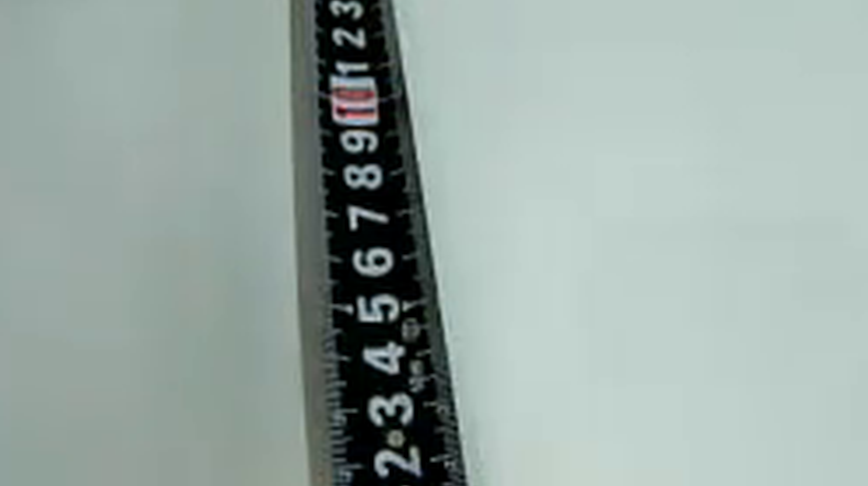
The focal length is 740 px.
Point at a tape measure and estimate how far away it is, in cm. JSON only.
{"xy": [390, 410], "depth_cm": 12.3}
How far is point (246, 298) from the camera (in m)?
0.157
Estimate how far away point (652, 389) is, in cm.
14.6
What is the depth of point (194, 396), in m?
0.145
